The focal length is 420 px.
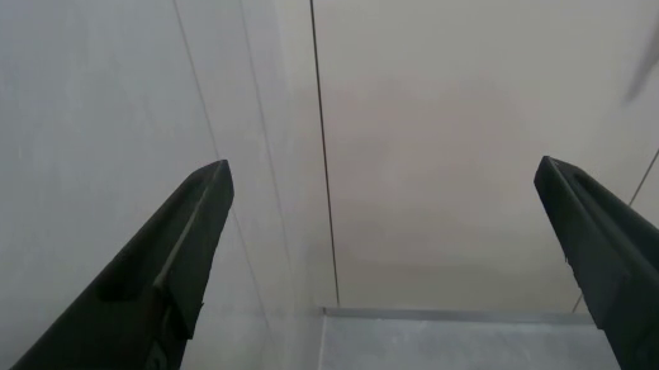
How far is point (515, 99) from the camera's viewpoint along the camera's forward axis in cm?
46.0

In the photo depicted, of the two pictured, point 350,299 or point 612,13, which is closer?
point 612,13

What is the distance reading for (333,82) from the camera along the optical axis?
47.2 cm

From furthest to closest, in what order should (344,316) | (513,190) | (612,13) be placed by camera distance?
(344,316) → (513,190) → (612,13)

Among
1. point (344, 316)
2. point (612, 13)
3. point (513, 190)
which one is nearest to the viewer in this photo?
point (612, 13)

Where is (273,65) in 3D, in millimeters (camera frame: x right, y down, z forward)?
(-57, -121, 425)

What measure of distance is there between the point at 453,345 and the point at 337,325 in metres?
0.224

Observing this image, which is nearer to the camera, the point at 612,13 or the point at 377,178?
the point at 612,13

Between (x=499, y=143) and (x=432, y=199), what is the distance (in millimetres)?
116

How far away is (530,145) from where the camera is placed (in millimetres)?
496

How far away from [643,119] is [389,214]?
1.087 ft

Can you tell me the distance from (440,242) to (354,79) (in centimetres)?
28.6

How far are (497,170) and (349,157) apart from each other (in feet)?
0.633

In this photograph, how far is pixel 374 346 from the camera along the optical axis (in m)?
0.770

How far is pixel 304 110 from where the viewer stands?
19.56 inches

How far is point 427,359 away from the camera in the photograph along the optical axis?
2.446ft

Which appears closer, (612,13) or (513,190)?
(612,13)

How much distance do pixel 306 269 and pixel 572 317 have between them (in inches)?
21.63

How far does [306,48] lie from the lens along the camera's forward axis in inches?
17.68

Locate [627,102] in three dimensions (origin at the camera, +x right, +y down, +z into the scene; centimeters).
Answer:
(34.4, -9.6, 45.1)

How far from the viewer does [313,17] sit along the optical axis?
43.1cm

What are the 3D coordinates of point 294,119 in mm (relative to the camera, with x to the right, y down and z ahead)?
(-42, -79, 505)

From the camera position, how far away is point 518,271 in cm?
64.3
